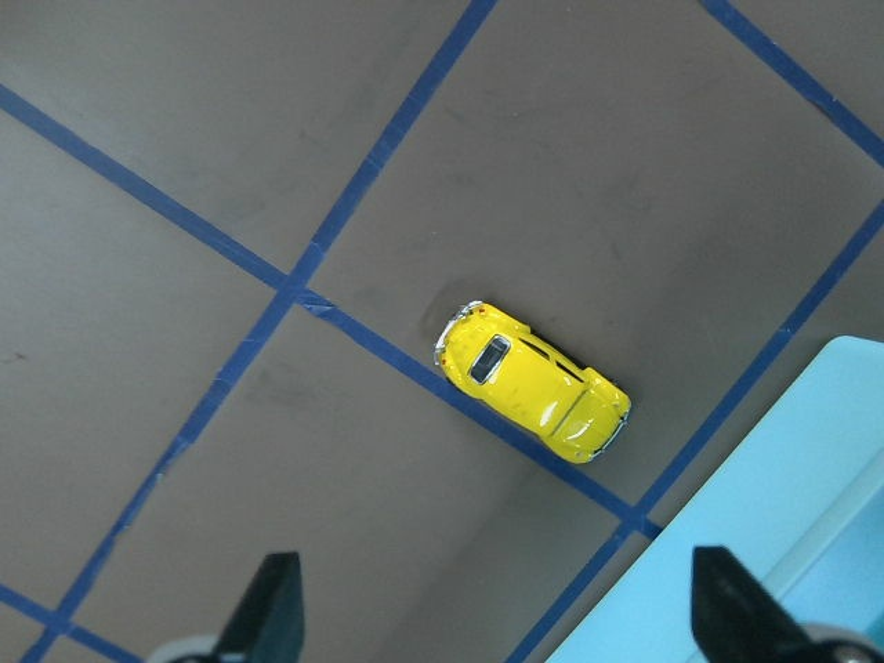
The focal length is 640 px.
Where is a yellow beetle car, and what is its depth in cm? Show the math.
Location: (489, 352)
Edge pixels: (446, 325), (614, 437)
Span in pixels = √((614 − 446)² + (437 − 325)²) = 202 px
Actual span ≈ 10.9 cm
Depth = focal length × actual span ÷ span in pixels = 640 × 10.9 ÷ 202 = 34.5 cm
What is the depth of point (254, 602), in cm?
12.1
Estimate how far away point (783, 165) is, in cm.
33.7
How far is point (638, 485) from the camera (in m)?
0.375
